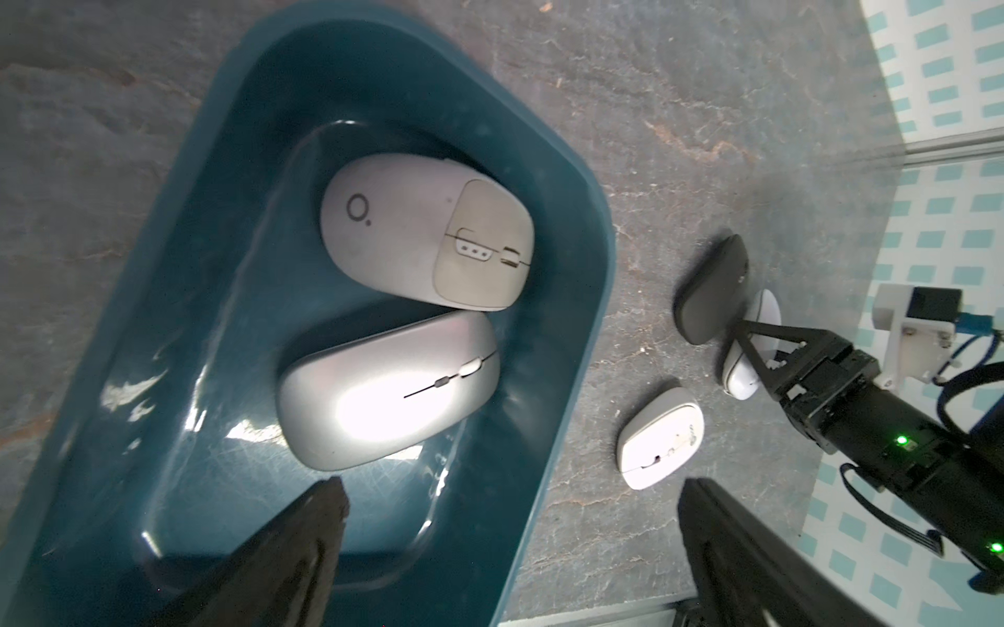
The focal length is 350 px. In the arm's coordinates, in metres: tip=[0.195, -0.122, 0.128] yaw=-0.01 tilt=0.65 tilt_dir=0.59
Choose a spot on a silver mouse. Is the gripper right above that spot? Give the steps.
Silver mouse: at (371, 395)
Going straight down, the gripper lands at: (410, 396)
Offset right in the picture ≈ -0.017 m
Offset up in the picture ≈ 0.003 m
Picture right, in the arm's axes = (cos(yaw), sin(yaw)) = (cos(-0.01), sin(-0.01)) = (1.000, -0.010)
Picture up, in the arm's axes = (-sin(yaw), cos(yaw)) = (0.010, 1.000)
Move = offset right × picture right + offset up × picture up = -0.017 × (1.000, -0.010) + 0.003 × (0.010, 1.000) = (-0.017, 0.003) m
New position = tip + move = (0.195, -0.122) + (-0.017, 0.003) = (0.178, -0.119) m
Distance to move = √((-0.017)² + 0.003²) = 0.017 m
Lined up (within 0.02 m)? 0.017 < 0.02, so yes
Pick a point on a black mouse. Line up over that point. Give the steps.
Black mouse: at (712, 294)
Going straight down, the gripper lands at: (410, 396)
Offset right in the picture ≈ 0.271 m
Offset up in the picture ≈ 0.032 m
Picture right, in the arm's axes = (cos(yaw), sin(yaw)) = (cos(-0.01), sin(-0.01)) = (1.000, -0.010)
Picture up, in the arm's axes = (-sin(yaw), cos(yaw)) = (0.010, 1.000)
Move = offset right × picture right + offset up × picture up = 0.271 × (1.000, -0.010) + 0.032 × (0.010, 1.000) = (0.271, 0.029) m
New position = tip + move = (0.195, -0.122) + (0.271, 0.029) = (0.466, -0.093) m
Distance to move = √(0.271² + 0.029²) = 0.273 m
Lined up already (within 0.02 m)? 0.273 ≥ 0.02, so no
